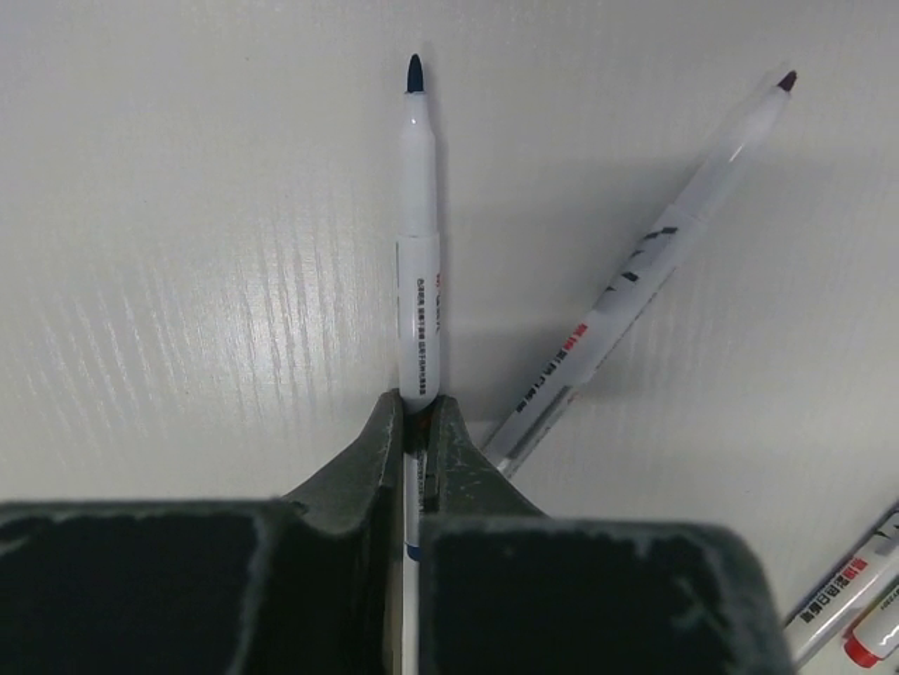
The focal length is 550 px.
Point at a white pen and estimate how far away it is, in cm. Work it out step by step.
Pixel: (663, 249)
Edges: (629, 258), (662, 283)
Apparent span = √((662 − 629)² + (283 − 258)²) = 41 px
Actual span ≈ 1.0 cm
Depth = focal length × actual span ÷ apparent span = 550 × 1.0 ÷ 41 = 13.4 cm
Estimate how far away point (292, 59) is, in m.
0.113
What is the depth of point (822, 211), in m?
0.125
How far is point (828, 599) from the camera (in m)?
0.175
